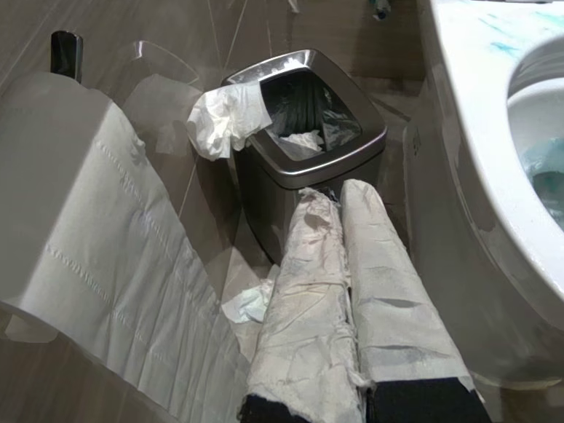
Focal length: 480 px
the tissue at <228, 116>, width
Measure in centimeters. About 10.3 cm
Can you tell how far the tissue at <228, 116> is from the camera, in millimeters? About 628 mm
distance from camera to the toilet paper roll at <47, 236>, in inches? About 6.9 in
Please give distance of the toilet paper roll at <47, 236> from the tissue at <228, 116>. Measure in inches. About 18.7 in
